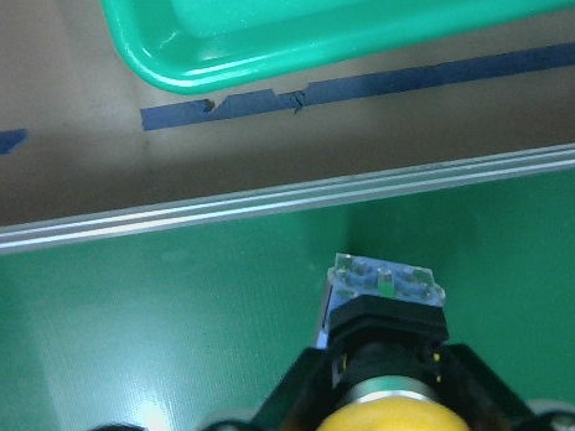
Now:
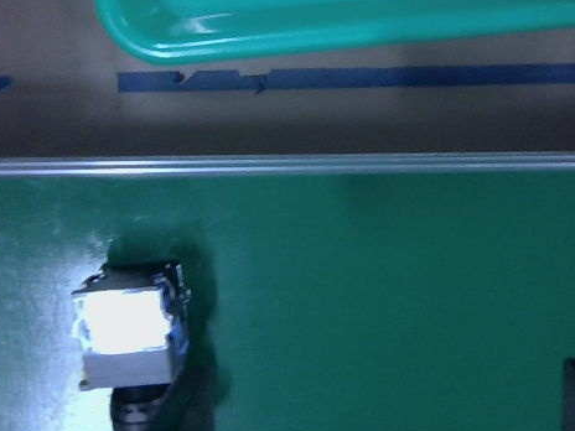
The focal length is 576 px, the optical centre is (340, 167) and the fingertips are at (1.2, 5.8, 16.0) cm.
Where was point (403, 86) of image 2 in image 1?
[455, 82]
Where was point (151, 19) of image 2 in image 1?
[174, 45]
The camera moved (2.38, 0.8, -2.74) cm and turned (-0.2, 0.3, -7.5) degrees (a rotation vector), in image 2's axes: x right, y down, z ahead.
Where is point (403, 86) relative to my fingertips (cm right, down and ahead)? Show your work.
In image 1: (455, 82)
Lens distortion: small
Without the rotation = (455, 82) rotated by (0.2, -0.3, 7.5) degrees = (462, 96)
Disparity in x = 462 − 403 = 59 px
Pixels from centre = 462 − 340 = 122 px
Depth = (focal length × move right − pixels from centre × move ahead) / disparity = (576 × 2.38 − 122 × (-2.74)) / 59 = (1370.88 − (-334.28)) / 59 = 1705.16 / 59 = 28.9 cm
Right of the camera = (x − centre x) × depth / focal length = (403 − 340) × 28.9 / 576 = 3.2 cm
Down from the camera = (y − centre y) × depth / focal length = (86 − 167) × 28.9 / 576 = -4.1 cm
Offset = (right, down, depth) − fingertips = (3.2, -4.1, 28.9) − (1.2, 5.8, 16.0) = (2.0, -9.9, 12.9) cm
Between the fingers? no
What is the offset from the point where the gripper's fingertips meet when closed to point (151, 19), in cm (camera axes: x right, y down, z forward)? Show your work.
In image 1: (174, 45)
Lens distortion: small
Without the rotation = (174, 45) rotated by (0.2, -0.3, 7.5) degrees = (188, 22)
Disparity in x = 188 − 151 = 37 px
Pixels from centre = 188 − 340 = -152 px
Depth = (focal length × move right − pixels from centre × move ahead) / disparity = (576 × 2.38 − (-152) × (-2.74)) / 37 = (1370.88 − 416.48) / 37 = 954.4 / 37 = 25.8 cm
Right of the camera = (x − centre x) × depth / focal length = (151 − 340) × 25.8 / 576 = -8.5 cm
Down from the camera = (y − centre y) × depth / focal length = (19 − 167) × 25.8 / 576 = -6.6 cm
Offset = (right, down, depth) − fingertips = (-8.5, -6.6, 25.8) − (1.2, 5.8, 16.0) = (-9.7, -12.4, 9.8) cm
Between the fingers? no
